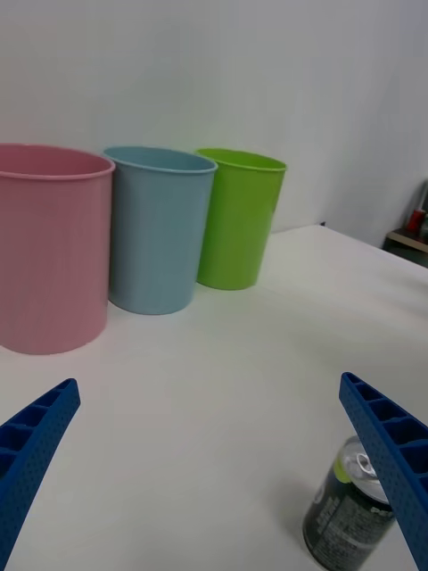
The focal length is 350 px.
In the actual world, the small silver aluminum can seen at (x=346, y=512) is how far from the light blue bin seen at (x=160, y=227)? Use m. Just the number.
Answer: 0.370
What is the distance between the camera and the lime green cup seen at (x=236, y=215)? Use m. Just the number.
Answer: 0.576
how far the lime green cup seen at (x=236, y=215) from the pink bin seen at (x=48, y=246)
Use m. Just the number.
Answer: 0.306
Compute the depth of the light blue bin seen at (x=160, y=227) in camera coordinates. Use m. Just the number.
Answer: 0.474
